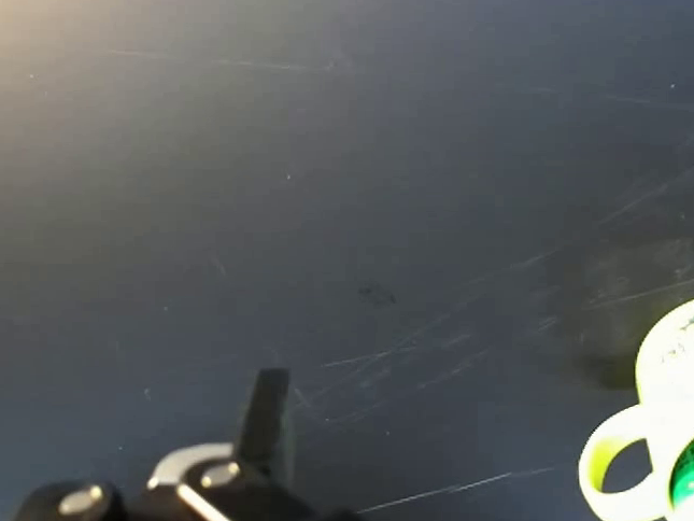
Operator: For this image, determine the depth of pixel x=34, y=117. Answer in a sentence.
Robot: The z-distance from the camera to pixel x=34, y=117 is 41.6 centimetres.
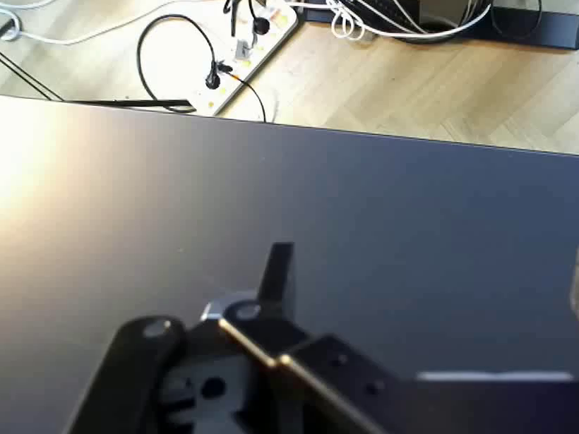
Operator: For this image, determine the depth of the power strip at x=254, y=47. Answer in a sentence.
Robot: The z-distance from the camera to the power strip at x=254, y=47 is 134.2 centimetres.
